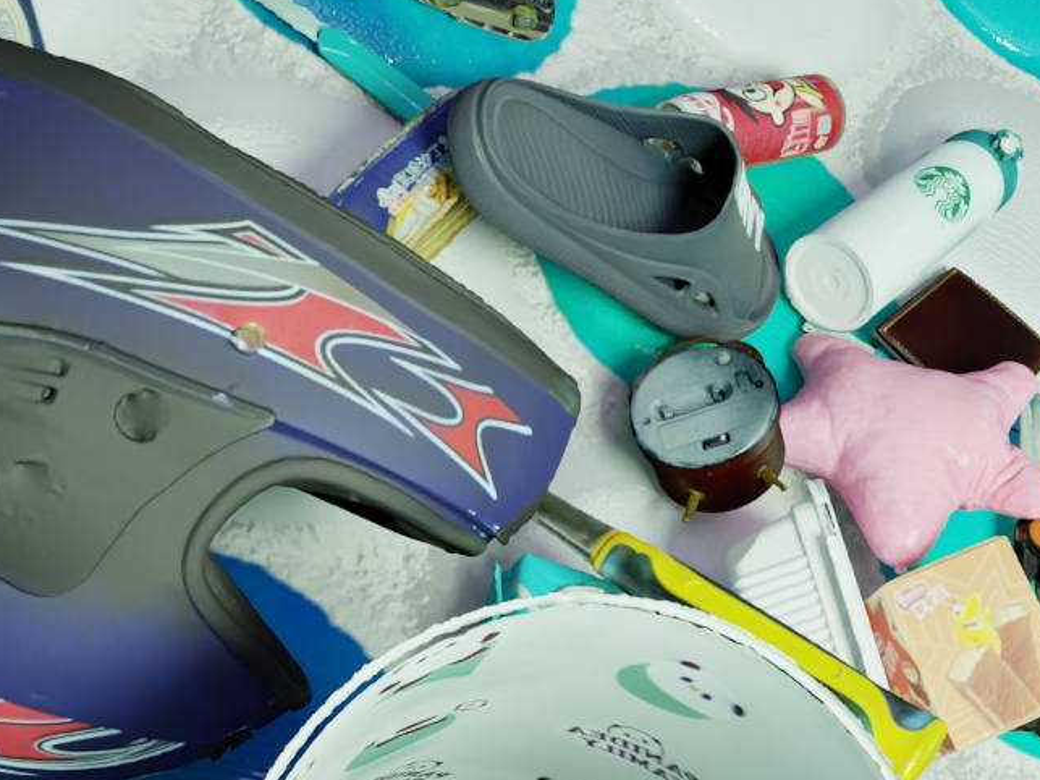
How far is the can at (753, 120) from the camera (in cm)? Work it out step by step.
Edges: (661, 109), (833, 83)
True span across the line of sight ≈ 11.2 cm
Span in the image = √((833 − 661)² + (109 − 83)²) = 174 px
Focal length ≈ 1480 px
Depth = focal length × true span / span in the image = 1480 × 11.2 / 174 = 95.3 cm
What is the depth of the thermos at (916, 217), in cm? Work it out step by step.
Edges: (790, 303), (1021, 147)
True span across the line of sight ≈ 18.5 cm
Span in the image = √((1021 − 790)² + (303 − 147)²) = 279 px
Depth = focal length × true span / span in the image = 1480 × 18.5 / 279 = 98.1 cm
